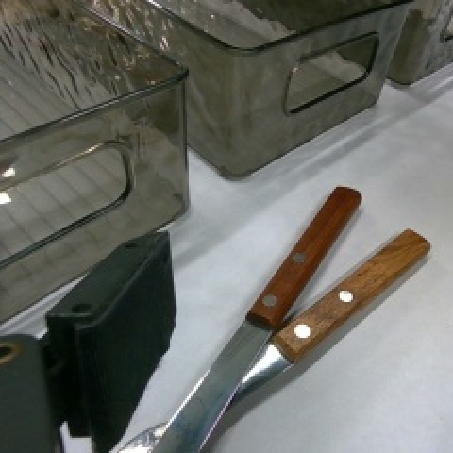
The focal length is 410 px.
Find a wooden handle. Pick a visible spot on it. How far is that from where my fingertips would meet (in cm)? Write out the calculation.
Where the fingertips would meet: pixel (321, 254), depth ≈ 11.4 cm
Wooden handle: pixel (285, 287), depth ≈ 17.3 cm
Forward = object depth - fingertip depth = 17.3 - 11.4 = 5.9 cm
Right of the fingertips ≈ -1.0 cm
Down from the fingertips ≈ 1.8 cm
Distance = √(forward² + right² + down²) = √(5.9² + (-1.0)² + 1.8²) = 6.2 cm
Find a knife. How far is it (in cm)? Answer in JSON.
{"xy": [191, 425], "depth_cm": 13.7}
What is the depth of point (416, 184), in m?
0.253
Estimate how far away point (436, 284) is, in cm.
20.1
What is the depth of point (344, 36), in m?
0.223
